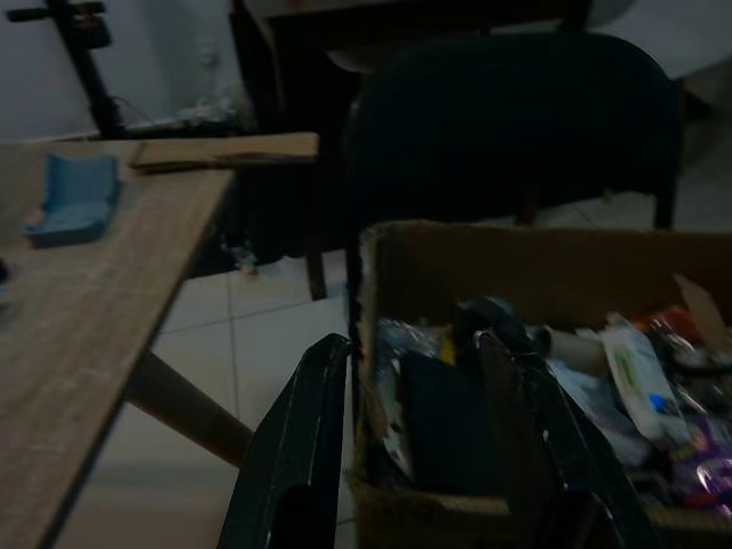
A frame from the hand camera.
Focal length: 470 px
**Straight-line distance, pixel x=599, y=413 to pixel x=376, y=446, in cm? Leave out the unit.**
25.7

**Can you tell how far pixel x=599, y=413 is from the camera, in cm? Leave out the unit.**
49.6

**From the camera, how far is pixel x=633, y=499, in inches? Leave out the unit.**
2.6

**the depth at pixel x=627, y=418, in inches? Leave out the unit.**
19.4

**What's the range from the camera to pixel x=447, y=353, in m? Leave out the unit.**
0.564

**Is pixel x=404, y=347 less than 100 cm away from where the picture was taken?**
Yes.

